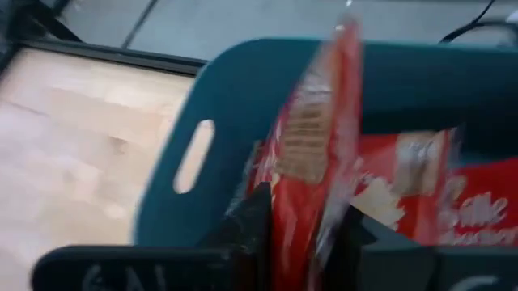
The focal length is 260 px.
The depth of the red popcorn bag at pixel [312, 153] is 0.074 m.
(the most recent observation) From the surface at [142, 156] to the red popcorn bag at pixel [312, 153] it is 0.309 m.
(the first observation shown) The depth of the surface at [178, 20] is 1.744 m.
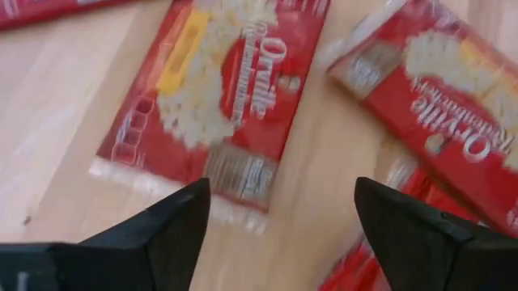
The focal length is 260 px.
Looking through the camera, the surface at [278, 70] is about 0.164 m away.
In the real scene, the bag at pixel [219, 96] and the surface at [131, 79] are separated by 0.062 m, point to point.
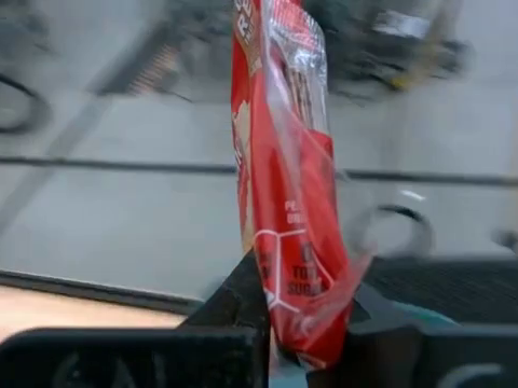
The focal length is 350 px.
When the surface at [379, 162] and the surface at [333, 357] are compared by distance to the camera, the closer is the surface at [333, 357].
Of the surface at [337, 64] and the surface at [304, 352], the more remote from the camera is the surface at [337, 64].
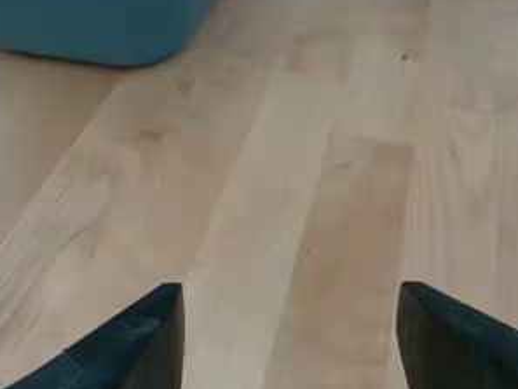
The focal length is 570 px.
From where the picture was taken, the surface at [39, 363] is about 0.227 m away.
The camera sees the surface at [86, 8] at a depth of 0.337 m.
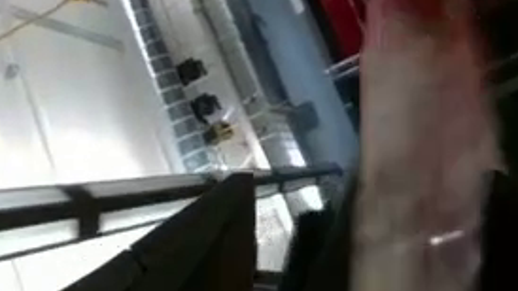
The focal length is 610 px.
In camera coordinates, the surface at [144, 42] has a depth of 4.333 m.
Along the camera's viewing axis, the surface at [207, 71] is 4.757 m out.
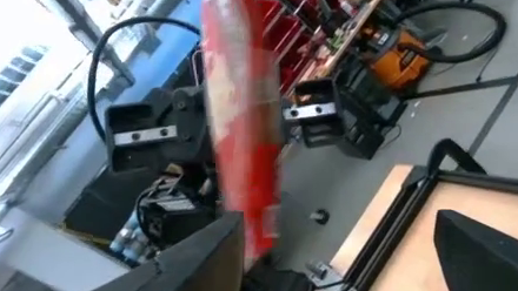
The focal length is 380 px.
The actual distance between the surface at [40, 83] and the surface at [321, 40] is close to 2.669 m.
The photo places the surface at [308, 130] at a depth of 0.307 m.
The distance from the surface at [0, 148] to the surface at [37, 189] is 0.621 m.
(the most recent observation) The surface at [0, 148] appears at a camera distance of 3.898 m.
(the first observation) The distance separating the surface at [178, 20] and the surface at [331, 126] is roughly 1.954 m.
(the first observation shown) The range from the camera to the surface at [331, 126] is 0.072 m.
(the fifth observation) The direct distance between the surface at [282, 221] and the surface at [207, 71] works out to 1.300 m.
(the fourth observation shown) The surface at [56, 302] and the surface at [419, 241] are 0.174 m apart.
